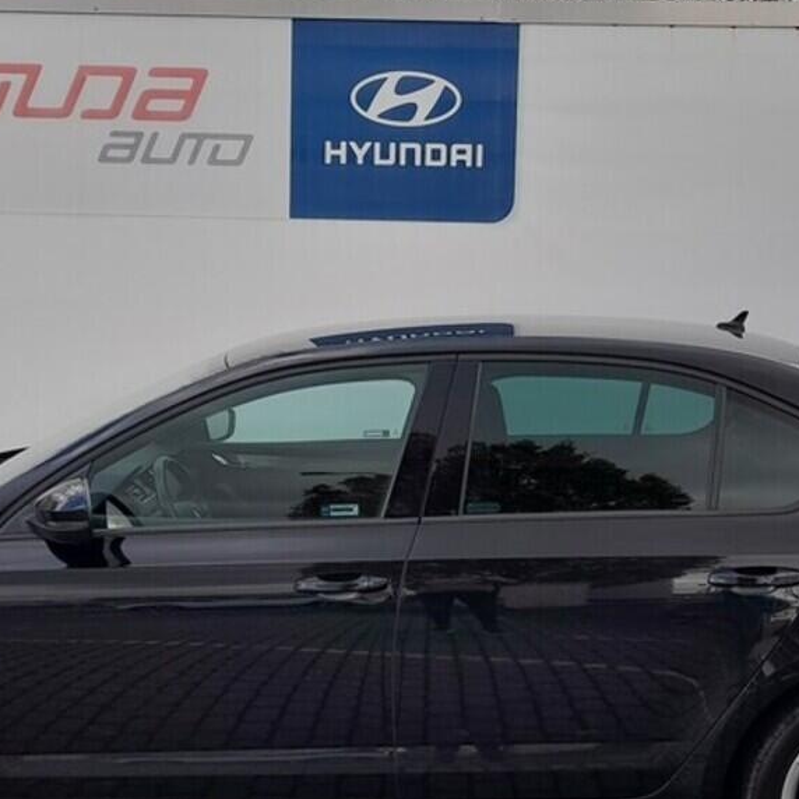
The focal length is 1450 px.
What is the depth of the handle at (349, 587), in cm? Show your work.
Edges: (293, 587), (392, 587)
True span ~ 23.6 cm
Apparent span = 392 - 293 = 99 px
Depth = focal length * true span / apparent span = 1450 * 23.6 / 99 = 345.7 cm
